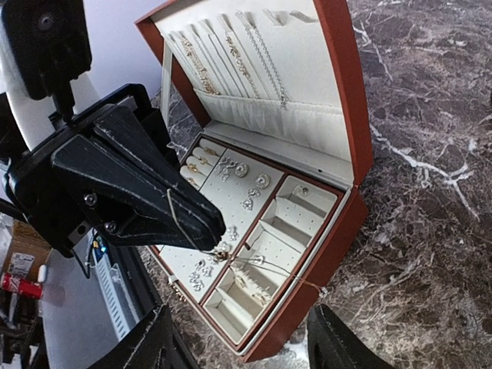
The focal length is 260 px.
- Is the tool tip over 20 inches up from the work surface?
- No.
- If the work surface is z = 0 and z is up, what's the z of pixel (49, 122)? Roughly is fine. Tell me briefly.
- Its height is 9 inches.
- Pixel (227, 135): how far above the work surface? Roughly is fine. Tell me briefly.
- Its height is 2 inches.
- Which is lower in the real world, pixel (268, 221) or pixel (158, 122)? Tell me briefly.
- Pixel (268, 221) is lower.
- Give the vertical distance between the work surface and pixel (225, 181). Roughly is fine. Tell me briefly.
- Its height is 2 inches.
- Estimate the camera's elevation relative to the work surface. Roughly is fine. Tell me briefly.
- It's 10 inches up.
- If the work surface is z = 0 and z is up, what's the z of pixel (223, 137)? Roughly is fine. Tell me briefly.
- Its height is 2 inches.
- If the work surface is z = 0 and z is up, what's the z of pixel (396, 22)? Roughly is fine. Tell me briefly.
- It's 0 inches up.
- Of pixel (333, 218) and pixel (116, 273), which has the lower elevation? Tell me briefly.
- It's pixel (116, 273).
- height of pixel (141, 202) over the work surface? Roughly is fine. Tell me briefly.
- It's 8 inches up.
